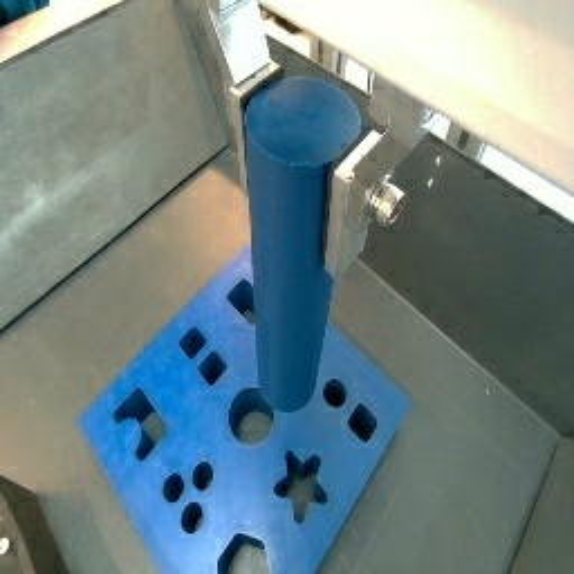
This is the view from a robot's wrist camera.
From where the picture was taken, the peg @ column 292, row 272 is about 0.140 metres away.
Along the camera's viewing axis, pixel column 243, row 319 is 0.381 metres out.
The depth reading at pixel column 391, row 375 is 0.402 metres.
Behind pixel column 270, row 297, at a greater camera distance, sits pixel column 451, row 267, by 0.219 metres.
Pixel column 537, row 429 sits 0.372 metres from the camera.
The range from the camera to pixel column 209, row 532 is 0.289 metres.
